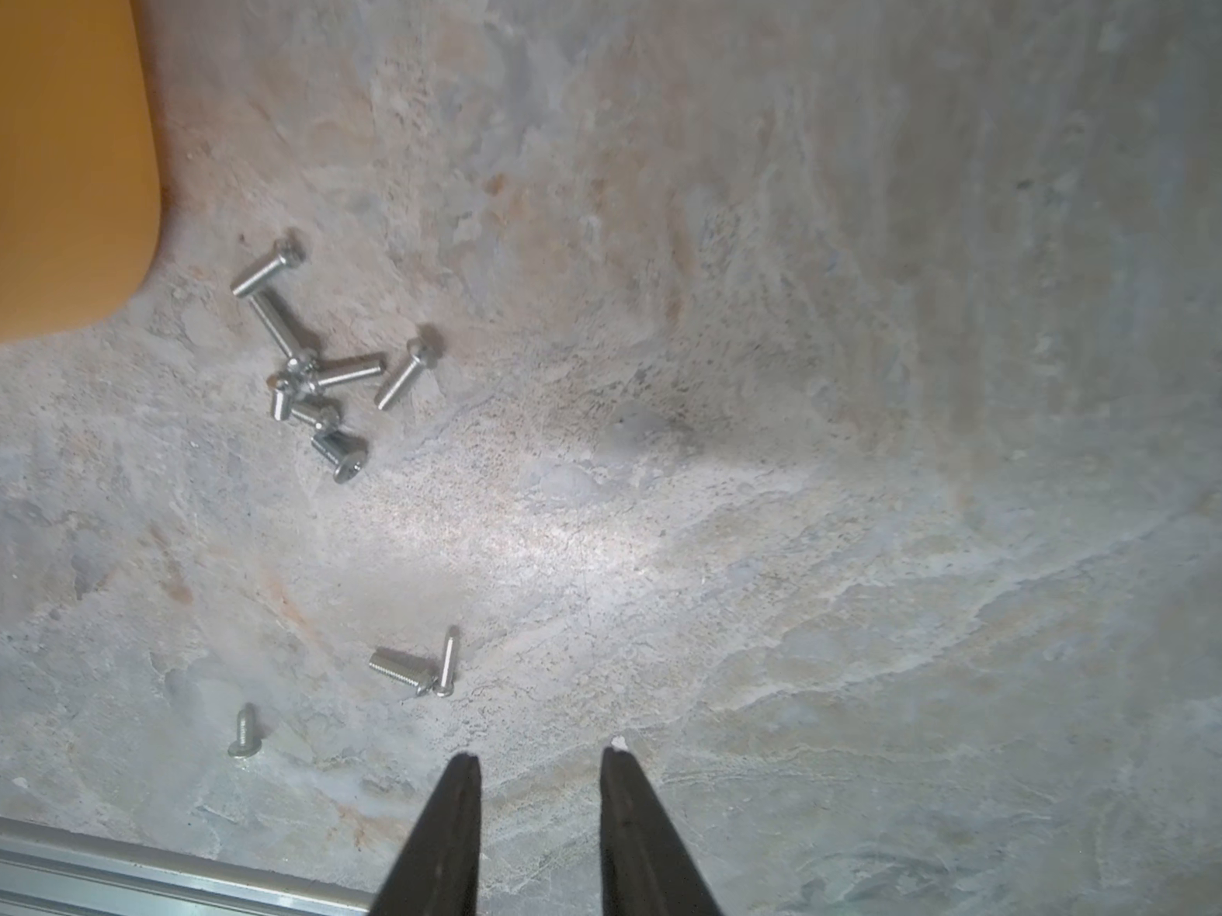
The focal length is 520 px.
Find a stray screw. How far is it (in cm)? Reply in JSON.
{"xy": [286, 254], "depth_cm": 14.5}
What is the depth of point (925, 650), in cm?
16.4
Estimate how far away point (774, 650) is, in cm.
17.1
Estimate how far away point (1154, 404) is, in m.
0.133
